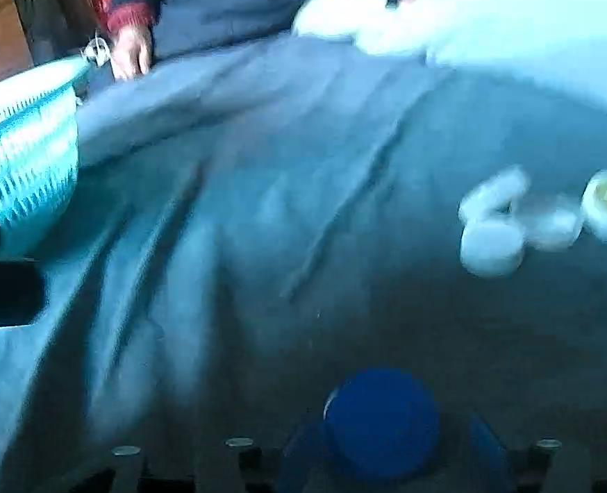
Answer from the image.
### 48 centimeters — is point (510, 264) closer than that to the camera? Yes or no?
yes

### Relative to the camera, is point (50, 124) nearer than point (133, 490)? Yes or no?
no

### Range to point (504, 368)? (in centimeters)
Maybe 19.4 centimeters.

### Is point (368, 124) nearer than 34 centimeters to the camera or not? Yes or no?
no

